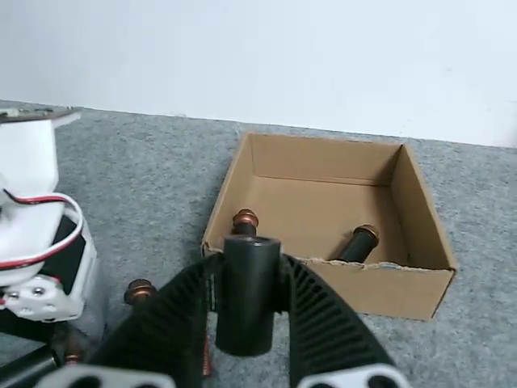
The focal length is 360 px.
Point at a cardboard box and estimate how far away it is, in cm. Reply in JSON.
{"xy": [311, 189], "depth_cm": 36.2}
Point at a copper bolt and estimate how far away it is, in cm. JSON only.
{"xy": [140, 288], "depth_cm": 24.6}
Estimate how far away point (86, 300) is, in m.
0.19
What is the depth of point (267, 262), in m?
0.12
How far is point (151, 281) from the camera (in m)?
0.27
